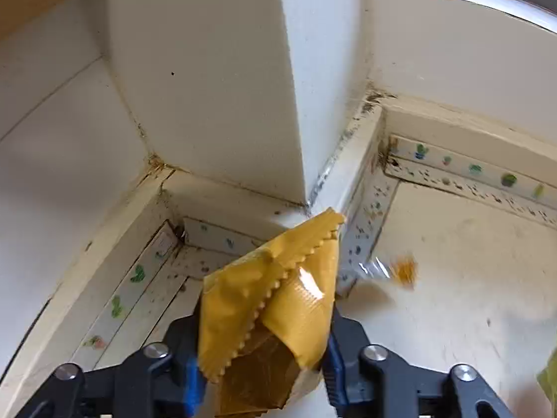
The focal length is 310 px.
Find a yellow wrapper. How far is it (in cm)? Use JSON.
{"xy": [266, 308], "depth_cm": 7.6}
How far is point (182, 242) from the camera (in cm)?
17.1
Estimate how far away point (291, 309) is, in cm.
7.6
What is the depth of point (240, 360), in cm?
8.2
